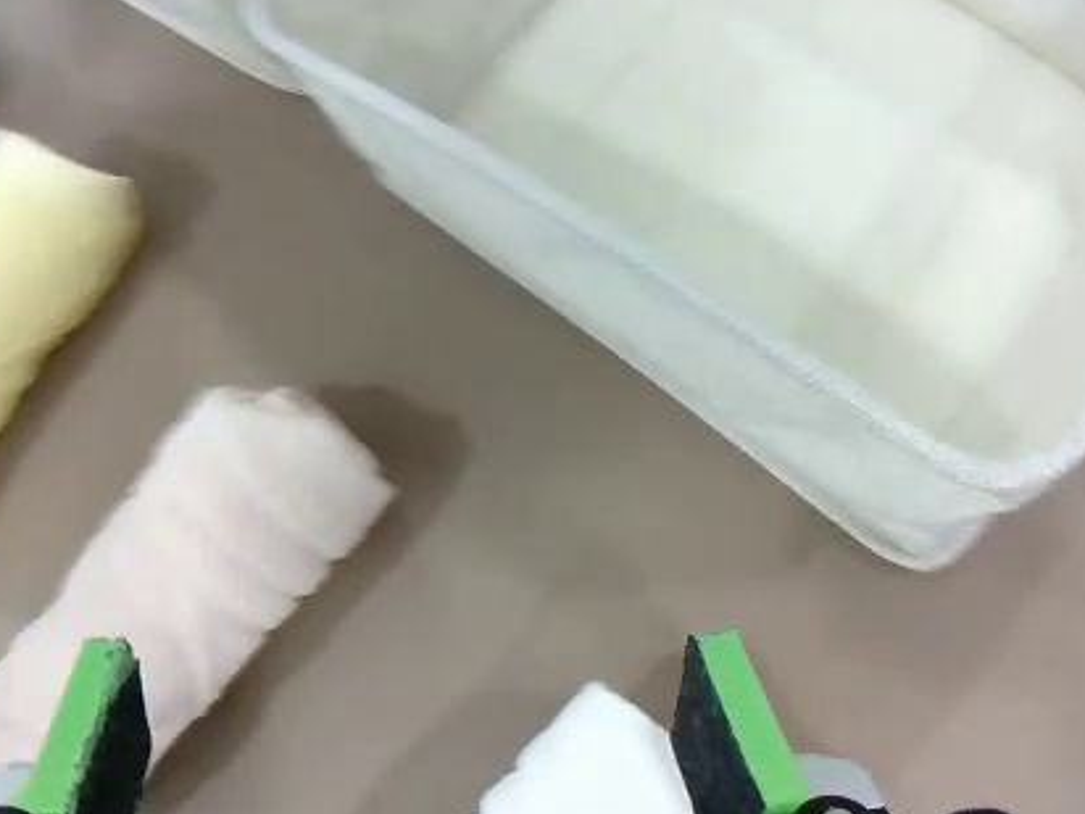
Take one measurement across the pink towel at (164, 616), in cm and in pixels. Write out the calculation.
True size ≈ 7.1 cm
Endpoints: (88, 546), (230, 676)
Size in the image = √((230 - 88)² + (676 - 546)²) = 193 px
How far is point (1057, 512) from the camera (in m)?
0.281
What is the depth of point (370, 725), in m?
0.355
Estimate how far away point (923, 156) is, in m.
0.319
